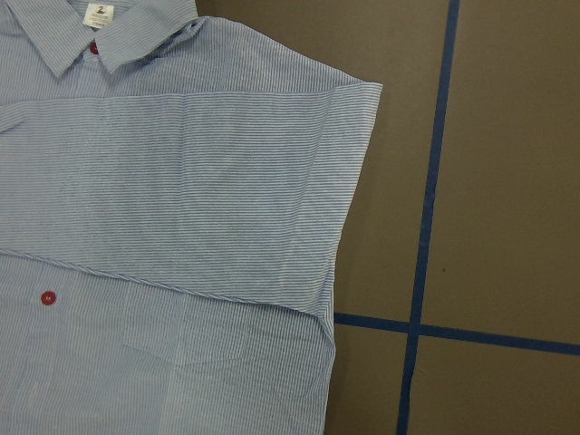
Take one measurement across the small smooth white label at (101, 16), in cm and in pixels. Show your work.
Physical span ≈ 2.6 cm
Edges: (85, 13), (111, 18)
Apparent span = √((111 − 85)² + (18 − 13)²) = 26 px
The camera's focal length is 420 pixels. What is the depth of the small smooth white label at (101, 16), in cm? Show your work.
Distance from the camera = focal length × physical span / apparent span = 420 × 2.6 / 26 = 42.0 cm
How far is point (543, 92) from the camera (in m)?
0.401
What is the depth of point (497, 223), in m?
0.392
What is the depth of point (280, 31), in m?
0.406
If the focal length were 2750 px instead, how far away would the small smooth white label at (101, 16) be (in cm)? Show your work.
Distance from the camera = focal length × physical span / apparent span = 2750 × 2.6 / 26 = 275.0 cm
